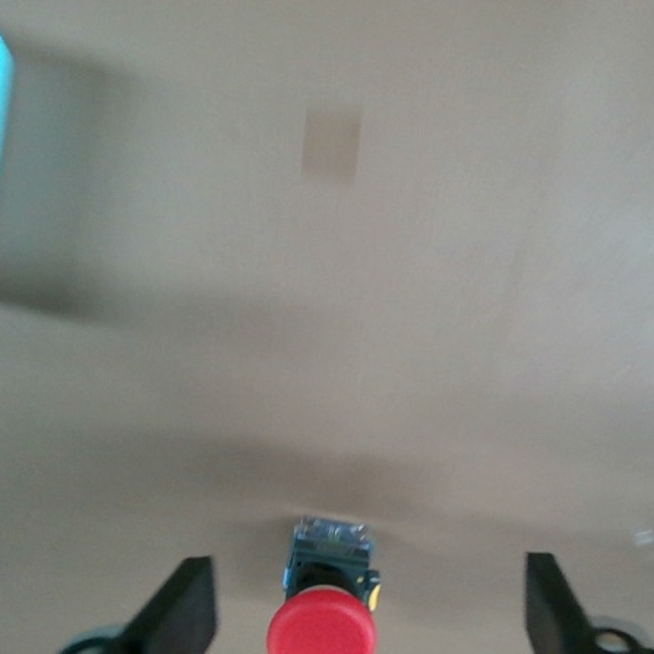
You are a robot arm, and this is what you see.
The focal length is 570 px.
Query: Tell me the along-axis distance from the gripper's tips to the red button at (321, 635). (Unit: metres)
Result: 0.039 m
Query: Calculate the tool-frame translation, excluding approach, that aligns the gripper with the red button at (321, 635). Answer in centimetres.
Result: Left by 2.2 cm / down by 4.3 cm
